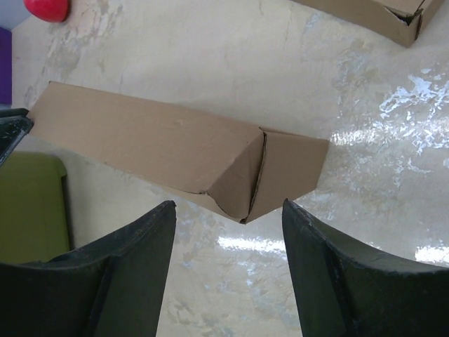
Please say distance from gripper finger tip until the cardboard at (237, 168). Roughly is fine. 0.03m
